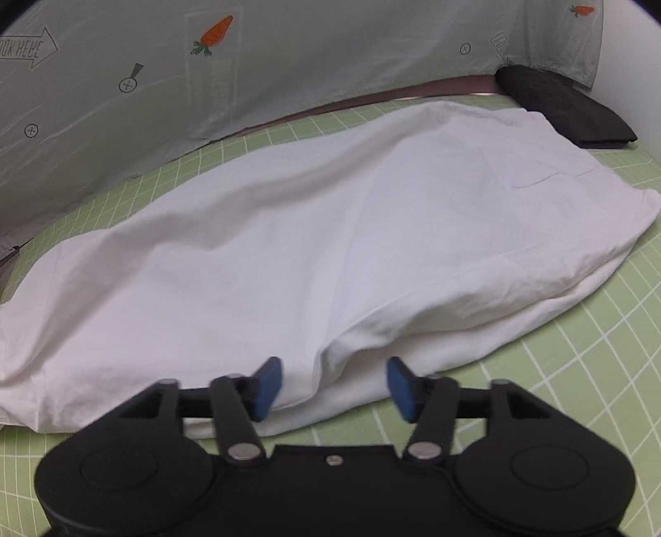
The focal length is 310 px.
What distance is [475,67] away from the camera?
449mm

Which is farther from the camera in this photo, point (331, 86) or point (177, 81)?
point (331, 86)

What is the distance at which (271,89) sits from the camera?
1.343 ft

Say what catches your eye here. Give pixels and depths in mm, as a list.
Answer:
- trousers (310,248): 237 mm
- folded black garment (566,107): 392 mm
- pale printed cloth backdrop (205,61): 326 mm

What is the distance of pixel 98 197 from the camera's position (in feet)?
1.403

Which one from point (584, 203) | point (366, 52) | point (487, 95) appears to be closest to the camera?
point (584, 203)

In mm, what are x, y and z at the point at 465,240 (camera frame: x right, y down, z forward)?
(100, -36, 223)

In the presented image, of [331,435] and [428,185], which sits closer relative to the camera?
[331,435]

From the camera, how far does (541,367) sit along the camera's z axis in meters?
0.171

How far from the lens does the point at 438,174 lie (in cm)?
28.2

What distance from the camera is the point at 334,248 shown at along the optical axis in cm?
23.6

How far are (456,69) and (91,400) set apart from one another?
69.5cm

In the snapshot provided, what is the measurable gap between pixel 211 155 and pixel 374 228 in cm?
33.6

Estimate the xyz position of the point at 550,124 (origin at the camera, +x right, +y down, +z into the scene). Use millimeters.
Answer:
(360, -273, 372)

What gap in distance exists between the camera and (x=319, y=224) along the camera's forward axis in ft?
0.835

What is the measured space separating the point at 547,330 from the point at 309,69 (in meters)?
0.476

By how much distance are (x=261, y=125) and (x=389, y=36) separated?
26.9cm

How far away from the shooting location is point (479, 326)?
0.182 metres
